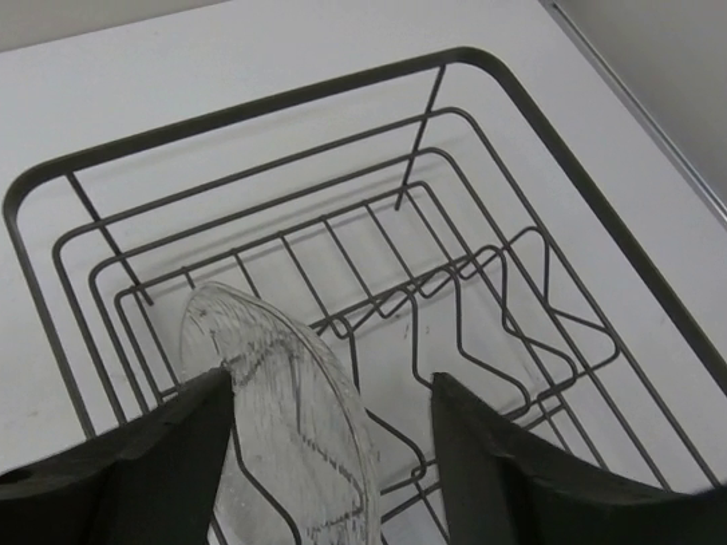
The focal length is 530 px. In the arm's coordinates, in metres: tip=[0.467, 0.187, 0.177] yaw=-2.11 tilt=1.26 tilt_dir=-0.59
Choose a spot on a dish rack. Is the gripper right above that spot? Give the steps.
Dish rack: at (402, 204)
Spot straight below the gripper: (318, 411)
Error right in the image ≈ 0.064 m
Error up in the image ≈ 0.173 m
Image right, in the arm's axes = (cos(yaw), sin(yaw)) = (cos(-2.11), sin(-2.11)) = (-0.513, -0.858)
Image up, in the arm's axes = (-sin(yaw), cos(yaw)) = (0.858, -0.513)
Move = error right × image right + error up × image up = 0.064 × (-0.513, -0.858) + 0.173 × (0.858, -0.513) = (0.116, -0.144) m
New position = tip + move = (0.467, 0.187) + (0.116, -0.144) = (0.583, 0.043) m
Length of the move = √(0.116² + (-0.144)²) = 0.185 m
Lined up (within 0.02 m)? 0.185 ≥ 0.02, so no
